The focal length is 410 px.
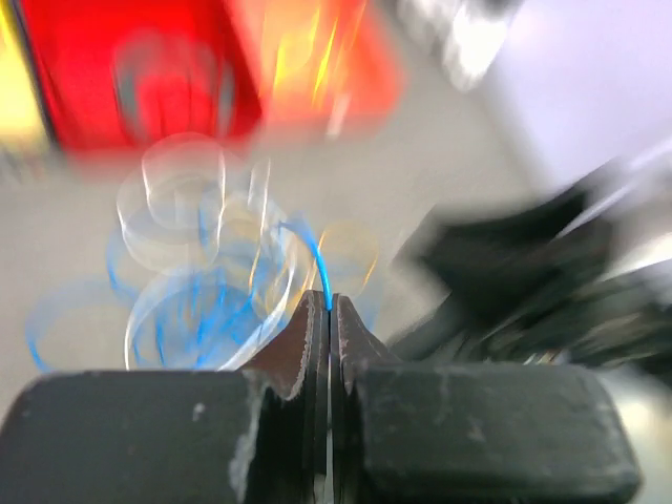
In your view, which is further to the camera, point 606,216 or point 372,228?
point 372,228

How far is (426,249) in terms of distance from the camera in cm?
28.1

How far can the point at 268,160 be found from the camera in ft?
1.512

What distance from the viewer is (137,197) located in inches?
15.09

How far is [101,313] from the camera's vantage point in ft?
1.123

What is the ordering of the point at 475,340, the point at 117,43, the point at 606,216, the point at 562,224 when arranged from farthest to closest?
the point at 117,43 > the point at 475,340 > the point at 562,224 > the point at 606,216

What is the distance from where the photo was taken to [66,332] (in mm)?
327

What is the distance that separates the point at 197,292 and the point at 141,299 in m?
0.049

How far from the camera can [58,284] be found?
0.334 metres

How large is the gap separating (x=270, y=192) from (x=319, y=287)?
0.381 feet

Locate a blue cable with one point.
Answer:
(320, 263)

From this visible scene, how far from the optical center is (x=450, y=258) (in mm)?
268

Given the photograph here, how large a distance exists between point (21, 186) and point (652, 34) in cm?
77.6

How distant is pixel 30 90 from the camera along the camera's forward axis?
0.360 m

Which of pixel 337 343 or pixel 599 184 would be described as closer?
pixel 337 343

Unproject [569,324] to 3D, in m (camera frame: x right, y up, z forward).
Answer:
(0.131, -0.040, 0.230)

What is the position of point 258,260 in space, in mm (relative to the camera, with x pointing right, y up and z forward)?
(-79, -7, 419)

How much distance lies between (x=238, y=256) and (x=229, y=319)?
0.208 feet
